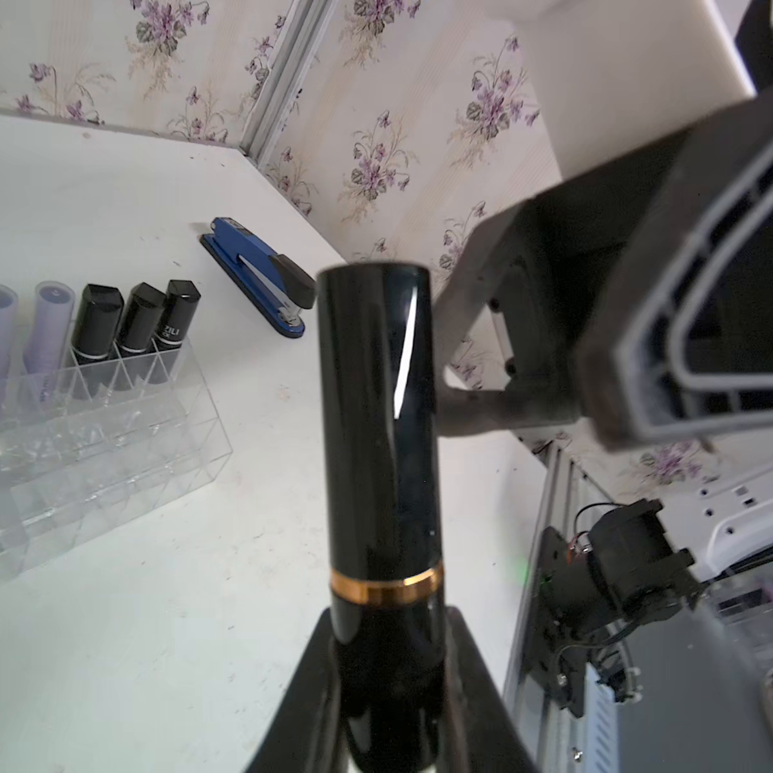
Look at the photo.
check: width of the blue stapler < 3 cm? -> no
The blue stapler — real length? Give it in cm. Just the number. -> 13.7
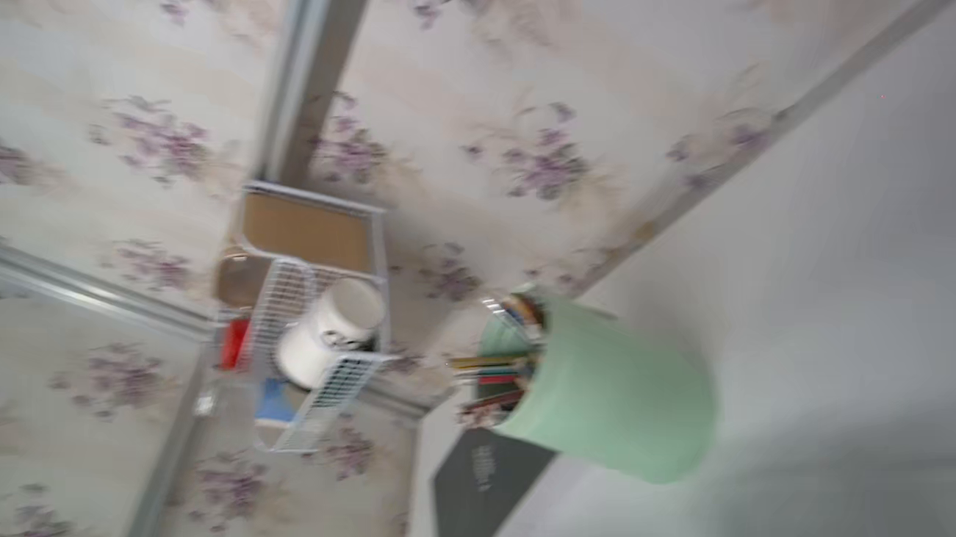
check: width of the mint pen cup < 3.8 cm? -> no
